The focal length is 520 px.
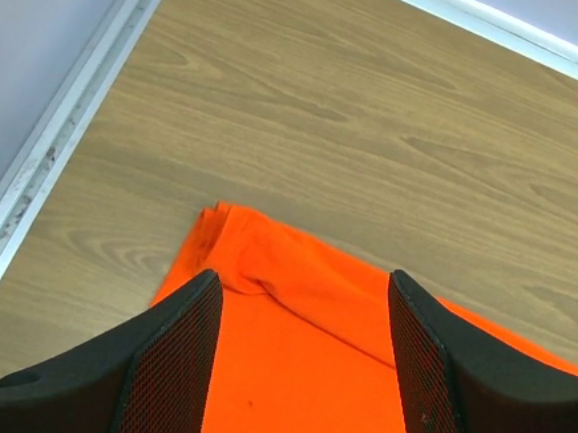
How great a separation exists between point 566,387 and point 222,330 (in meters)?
0.302

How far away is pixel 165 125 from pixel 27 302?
0.154 m

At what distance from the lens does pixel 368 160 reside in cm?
41.9

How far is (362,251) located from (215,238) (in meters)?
0.111

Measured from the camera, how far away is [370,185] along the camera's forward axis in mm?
412

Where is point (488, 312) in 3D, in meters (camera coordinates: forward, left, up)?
(0.393, -0.155, -0.075)

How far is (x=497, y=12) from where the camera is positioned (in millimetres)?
506

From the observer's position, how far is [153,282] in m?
0.355

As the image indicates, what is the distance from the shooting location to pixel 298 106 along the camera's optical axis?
1.392 ft

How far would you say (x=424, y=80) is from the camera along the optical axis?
0.458 meters

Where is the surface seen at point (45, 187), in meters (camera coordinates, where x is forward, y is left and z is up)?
(0.374, 0.170, 0.020)

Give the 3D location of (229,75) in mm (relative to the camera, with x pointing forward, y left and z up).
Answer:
(422, 47, 114)

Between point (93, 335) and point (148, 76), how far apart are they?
0.197 metres

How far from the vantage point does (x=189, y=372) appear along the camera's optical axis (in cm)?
11.8

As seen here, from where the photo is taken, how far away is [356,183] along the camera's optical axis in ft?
1.346

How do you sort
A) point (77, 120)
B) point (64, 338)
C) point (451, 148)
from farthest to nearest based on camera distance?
point (451, 148), point (77, 120), point (64, 338)

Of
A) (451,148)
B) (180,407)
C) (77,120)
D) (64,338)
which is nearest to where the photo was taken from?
(180,407)

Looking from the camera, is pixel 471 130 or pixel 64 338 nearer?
pixel 64 338

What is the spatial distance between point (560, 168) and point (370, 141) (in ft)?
0.599

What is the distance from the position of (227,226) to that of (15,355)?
15.0cm

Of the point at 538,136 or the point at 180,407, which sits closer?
the point at 180,407

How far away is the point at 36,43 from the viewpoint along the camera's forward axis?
1.252ft

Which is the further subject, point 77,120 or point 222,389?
point 77,120
